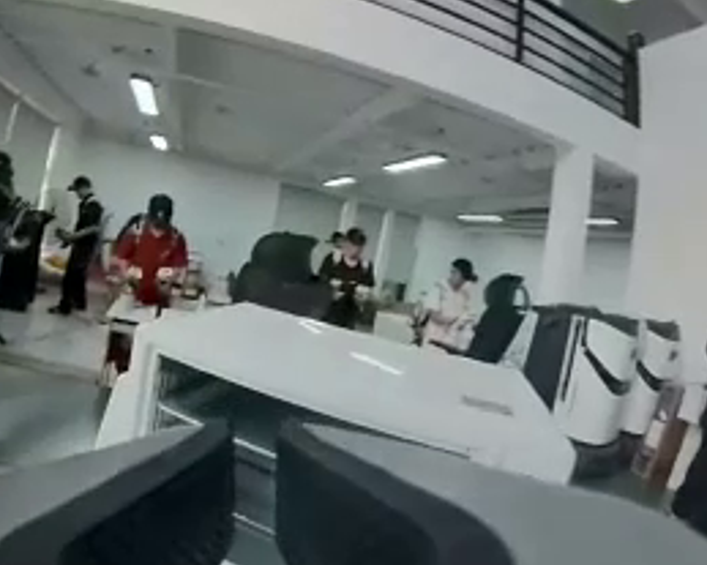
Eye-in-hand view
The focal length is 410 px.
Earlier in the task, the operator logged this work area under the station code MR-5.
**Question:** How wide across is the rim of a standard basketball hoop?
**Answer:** About 46 cm (18 inches)

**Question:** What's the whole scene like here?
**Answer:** This is a large indoor space with white walls, ceiling lights and a railed upper level. Several people, most of them wearing caps, stand in the background, some with their hands busy in front of them. A white boxy object with a dark opening fills the foreground, just beyond the gripper's jaws.

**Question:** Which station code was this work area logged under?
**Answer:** It was logged under station code MR-5.

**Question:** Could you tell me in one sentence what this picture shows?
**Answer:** It shows a gripper's dark jaws in front of a large white boxy object, with several people standing in a bright indoor workspace behind it.

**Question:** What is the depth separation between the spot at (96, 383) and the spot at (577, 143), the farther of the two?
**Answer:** 0.96 m behind.

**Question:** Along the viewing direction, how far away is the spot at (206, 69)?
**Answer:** Approximately 3.45 m.

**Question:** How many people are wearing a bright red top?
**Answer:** Just one

